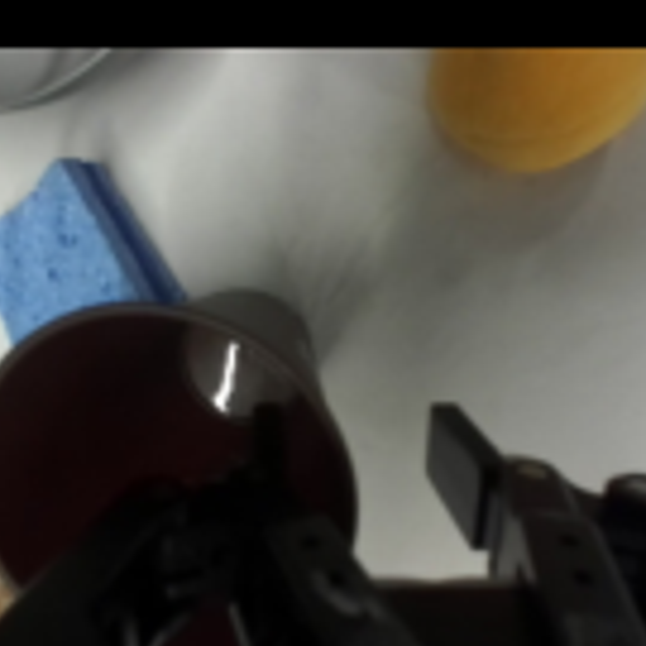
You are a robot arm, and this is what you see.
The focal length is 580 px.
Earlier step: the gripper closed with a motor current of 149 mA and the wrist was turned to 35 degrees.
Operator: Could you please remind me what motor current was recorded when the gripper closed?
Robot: 149 mA
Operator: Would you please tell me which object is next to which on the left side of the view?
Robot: The blue sponge is next to the dark, round, open container.
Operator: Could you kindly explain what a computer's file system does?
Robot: It organises how files are stored on a drive and found again.
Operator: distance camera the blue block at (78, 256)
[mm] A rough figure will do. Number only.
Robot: 202
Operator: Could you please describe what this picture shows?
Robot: A dark gripper is above a pale surface holding a dark, round, open container, a blue sponge, a rounded orange object and part of a shiny curved rim.
